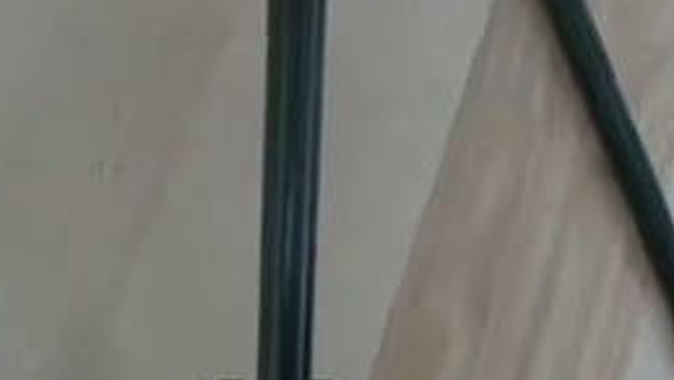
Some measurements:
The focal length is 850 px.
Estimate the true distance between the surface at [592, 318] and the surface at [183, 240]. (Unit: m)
0.076
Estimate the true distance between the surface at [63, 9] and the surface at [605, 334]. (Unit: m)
0.111
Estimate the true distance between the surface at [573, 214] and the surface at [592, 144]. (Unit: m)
0.015
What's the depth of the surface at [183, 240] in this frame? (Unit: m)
0.133
